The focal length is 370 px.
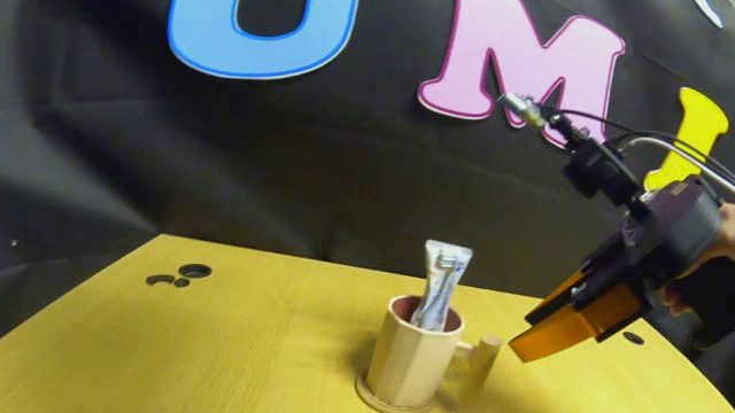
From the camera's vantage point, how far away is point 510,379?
0.41m

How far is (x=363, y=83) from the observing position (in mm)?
517

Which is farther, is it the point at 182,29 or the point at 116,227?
the point at 116,227

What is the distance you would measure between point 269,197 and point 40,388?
18.83 inches

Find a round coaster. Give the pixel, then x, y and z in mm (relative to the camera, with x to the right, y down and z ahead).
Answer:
[386, 407], at (24, 214, 299)

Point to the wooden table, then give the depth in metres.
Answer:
(103, 382), 0.234 metres

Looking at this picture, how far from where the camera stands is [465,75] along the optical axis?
0.52 meters

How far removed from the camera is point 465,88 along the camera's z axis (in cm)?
52.3

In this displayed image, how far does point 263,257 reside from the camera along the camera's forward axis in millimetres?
623

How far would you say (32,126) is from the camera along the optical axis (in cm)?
43.6

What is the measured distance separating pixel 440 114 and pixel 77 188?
62.5cm

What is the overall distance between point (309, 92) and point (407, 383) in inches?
17.80

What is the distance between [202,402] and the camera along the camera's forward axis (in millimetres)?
254

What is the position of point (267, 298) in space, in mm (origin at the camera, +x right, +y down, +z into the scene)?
(-139, 144, 480)

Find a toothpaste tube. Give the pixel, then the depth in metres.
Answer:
(442, 285), 0.322 metres

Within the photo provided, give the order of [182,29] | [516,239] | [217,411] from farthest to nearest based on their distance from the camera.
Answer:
1. [516,239]
2. [182,29]
3. [217,411]

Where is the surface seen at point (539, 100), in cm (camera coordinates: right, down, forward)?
(27.7, -20.5, 52.9)

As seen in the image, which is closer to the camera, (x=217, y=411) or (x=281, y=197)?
(x=217, y=411)

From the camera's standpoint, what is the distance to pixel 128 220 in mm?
577

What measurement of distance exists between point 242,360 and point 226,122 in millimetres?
404
